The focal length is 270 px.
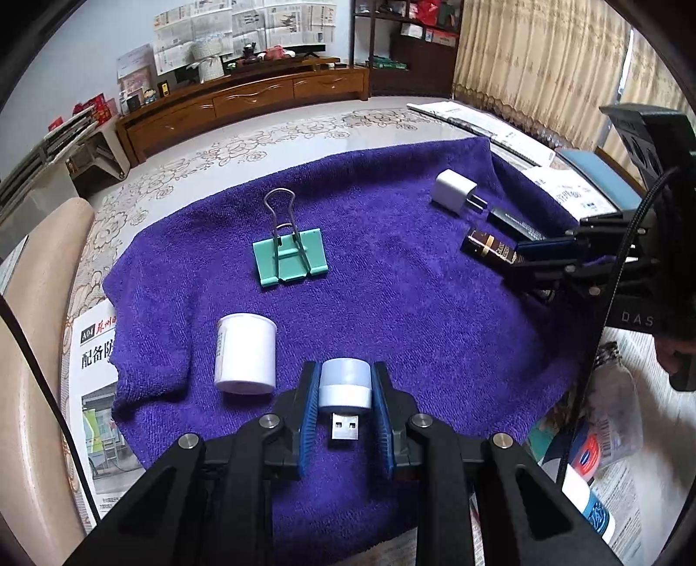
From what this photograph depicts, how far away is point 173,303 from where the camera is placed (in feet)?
0.439

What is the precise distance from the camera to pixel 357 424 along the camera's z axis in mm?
105

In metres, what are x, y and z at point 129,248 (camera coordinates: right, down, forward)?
(-0.143, -0.037, 0.134)

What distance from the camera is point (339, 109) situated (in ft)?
4.902

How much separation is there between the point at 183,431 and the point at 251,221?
0.142m

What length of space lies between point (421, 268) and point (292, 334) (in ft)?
0.293

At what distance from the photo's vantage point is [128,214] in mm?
221

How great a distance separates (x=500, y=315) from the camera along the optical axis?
0.148 meters

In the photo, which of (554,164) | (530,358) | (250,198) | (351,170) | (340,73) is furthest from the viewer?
(340,73)

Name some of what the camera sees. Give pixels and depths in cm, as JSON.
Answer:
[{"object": "small USB night light", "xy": [345, 383], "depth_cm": 10.5}, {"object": "green binder clip", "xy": [289, 259], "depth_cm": 15.4}, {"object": "purple towel", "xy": [392, 305], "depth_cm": 15.0}, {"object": "white cylinder", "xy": [246, 359], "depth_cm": 10.6}]

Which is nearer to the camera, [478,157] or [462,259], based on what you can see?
[462,259]

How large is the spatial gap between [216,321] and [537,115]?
2.644 metres

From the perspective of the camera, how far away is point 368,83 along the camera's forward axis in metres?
1.598

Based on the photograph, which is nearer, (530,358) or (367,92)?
(530,358)

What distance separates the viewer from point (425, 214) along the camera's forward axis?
7.73 inches

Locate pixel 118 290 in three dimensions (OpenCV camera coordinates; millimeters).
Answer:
(-141, -8, 123)

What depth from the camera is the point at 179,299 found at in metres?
0.138

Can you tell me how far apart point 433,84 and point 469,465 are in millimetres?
2868
